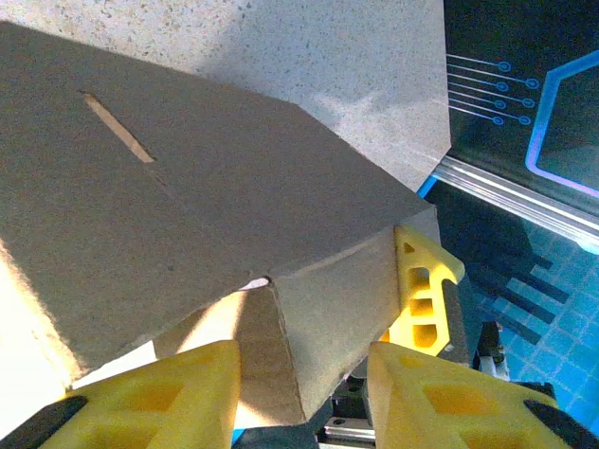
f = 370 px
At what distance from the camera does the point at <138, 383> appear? 7.0 cm
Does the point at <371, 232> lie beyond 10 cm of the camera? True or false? True
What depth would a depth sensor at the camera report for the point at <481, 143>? 66.2 cm
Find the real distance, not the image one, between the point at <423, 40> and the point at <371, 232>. 43.4 cm
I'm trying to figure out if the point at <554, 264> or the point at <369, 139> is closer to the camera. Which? The point at <369, 139>
